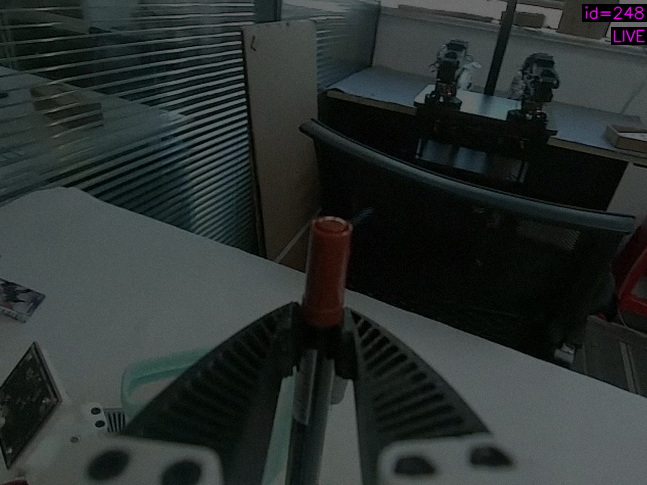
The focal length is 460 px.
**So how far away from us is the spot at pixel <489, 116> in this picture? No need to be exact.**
approximately 106 cm

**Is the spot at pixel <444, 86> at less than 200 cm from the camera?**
yes

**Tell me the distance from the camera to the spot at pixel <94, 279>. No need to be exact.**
approximately 61 cm

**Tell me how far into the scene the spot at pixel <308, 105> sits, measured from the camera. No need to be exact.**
approximately 131 cm

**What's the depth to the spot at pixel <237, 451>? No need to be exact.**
approximately 8 cm

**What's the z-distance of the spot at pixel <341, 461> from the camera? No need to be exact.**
approximately 43 cm

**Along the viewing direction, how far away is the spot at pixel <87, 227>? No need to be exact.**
approximately 70 cm

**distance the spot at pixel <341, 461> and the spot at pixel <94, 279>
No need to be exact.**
approximately 39 cm

